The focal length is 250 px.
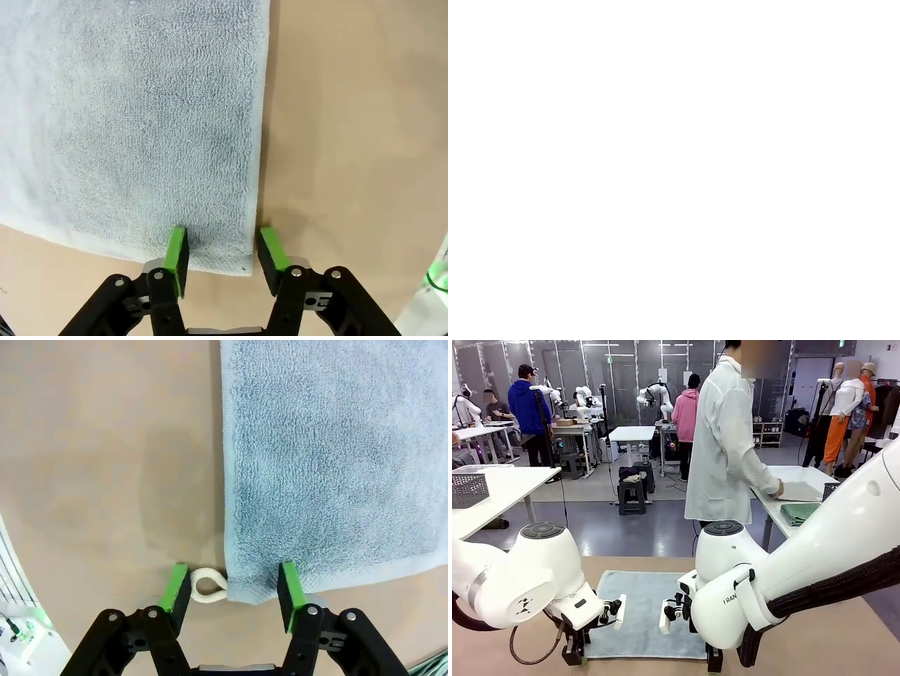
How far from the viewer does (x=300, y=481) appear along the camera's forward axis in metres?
0.132

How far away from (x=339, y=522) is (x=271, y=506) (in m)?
0.045

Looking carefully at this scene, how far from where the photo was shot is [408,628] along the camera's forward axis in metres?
0.200

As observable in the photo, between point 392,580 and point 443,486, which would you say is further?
point 392,580

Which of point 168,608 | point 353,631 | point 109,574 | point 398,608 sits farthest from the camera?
point 398,608

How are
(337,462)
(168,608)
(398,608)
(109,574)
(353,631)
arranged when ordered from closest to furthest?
(353,631)
(168,608)
(337,462)
(109,574)
(398,608)

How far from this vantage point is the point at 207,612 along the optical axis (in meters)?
0.168

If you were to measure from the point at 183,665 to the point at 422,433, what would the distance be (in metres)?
0.179

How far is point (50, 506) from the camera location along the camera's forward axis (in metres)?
0.132

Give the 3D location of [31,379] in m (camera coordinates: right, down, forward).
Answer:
(-0.112, -0.078, 0.099)

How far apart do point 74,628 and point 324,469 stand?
22.6 cm

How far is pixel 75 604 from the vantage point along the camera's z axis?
16.5 centimetres

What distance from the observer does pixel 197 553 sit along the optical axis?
148 mm

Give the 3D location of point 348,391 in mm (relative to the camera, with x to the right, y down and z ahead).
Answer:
(64, -64, 112)

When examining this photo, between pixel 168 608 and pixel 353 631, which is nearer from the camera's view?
pixel 353 631

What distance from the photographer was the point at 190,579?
0.147m

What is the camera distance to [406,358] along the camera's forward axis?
0.333ft

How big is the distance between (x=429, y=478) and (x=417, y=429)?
0.037 m

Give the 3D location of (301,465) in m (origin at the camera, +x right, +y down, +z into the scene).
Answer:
(0.040, -0.026, 0.128)

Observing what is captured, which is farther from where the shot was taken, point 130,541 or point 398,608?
point 398,608

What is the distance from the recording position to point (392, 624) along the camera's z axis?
0.631 feet

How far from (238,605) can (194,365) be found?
0.148 meters

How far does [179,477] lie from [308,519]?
76mm
